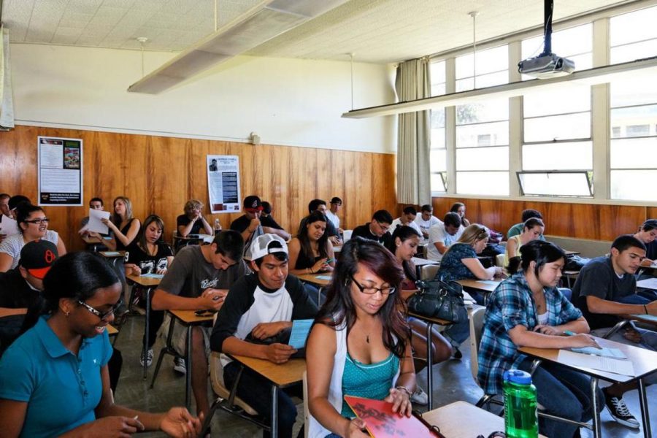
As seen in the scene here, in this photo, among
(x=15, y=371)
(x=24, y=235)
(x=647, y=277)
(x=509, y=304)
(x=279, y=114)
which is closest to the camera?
(x=15, y=371)

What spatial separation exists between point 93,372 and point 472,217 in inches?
364

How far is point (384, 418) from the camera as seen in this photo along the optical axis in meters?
1.65

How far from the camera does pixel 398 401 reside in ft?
5.60

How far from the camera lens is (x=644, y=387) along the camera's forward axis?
286cm

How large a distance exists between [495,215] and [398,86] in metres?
3.50

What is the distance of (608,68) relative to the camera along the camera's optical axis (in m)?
5.67

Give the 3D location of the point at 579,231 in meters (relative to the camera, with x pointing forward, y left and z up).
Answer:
(8.57, -4.23, -0.21)

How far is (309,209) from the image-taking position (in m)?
8.23

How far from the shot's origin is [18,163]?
687 centimetres

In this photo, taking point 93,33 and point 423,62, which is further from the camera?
point 423,62

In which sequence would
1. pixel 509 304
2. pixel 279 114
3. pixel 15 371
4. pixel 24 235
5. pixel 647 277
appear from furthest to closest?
pixel 279 114 → pixel 647 277 → pixel 24 235 → pixel 509 304 → pixel 15 371

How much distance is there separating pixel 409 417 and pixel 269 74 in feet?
27.3

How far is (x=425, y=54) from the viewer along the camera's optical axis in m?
10.3

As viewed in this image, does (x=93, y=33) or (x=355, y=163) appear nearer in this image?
(x=93, y=33)

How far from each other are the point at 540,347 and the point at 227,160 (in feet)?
23.0

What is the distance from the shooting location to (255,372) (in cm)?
246

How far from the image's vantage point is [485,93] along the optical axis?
6.80 m

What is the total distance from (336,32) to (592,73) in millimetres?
3749

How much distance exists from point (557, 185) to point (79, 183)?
7796 mm

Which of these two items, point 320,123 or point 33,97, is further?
point 320,123

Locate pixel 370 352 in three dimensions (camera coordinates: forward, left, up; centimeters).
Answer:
(202, -17, -53)

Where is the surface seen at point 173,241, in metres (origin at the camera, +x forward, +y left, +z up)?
(8.14, 2.48, -0.36)
